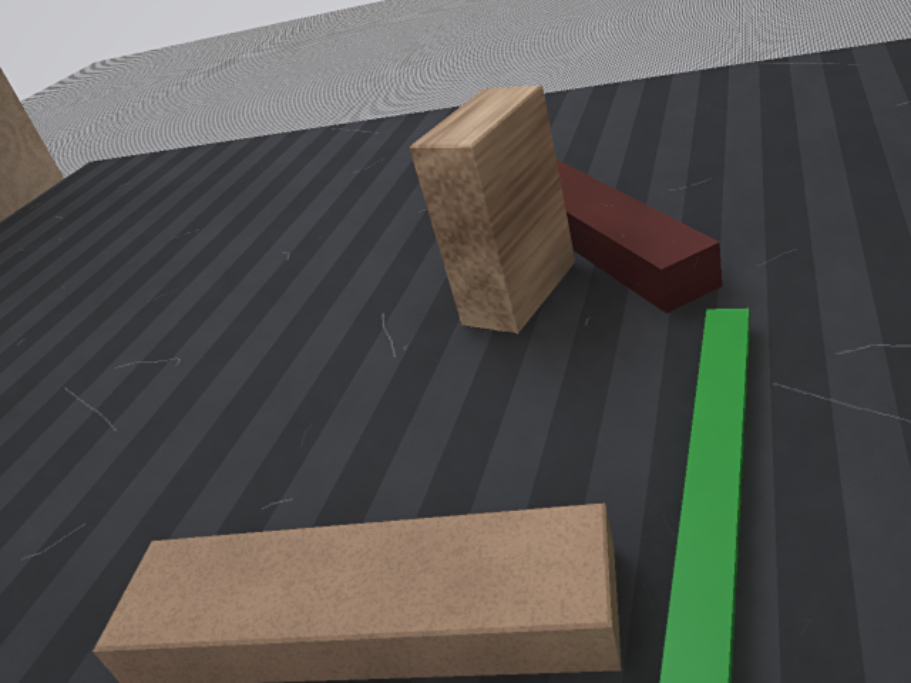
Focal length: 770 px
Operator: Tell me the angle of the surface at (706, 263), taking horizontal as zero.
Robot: Approximately 90°
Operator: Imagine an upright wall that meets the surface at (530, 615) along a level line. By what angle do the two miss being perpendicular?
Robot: Approximately 0°
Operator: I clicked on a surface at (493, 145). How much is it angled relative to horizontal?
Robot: Approximately 90°
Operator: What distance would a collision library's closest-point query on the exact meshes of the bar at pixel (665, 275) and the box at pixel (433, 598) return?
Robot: Approximately 0.11 metres
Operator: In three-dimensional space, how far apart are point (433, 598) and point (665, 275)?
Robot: Approximately 0.15 metres
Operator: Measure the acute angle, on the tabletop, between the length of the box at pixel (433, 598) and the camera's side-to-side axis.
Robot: Approximately 7°
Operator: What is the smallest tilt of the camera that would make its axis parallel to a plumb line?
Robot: Approximately 56°
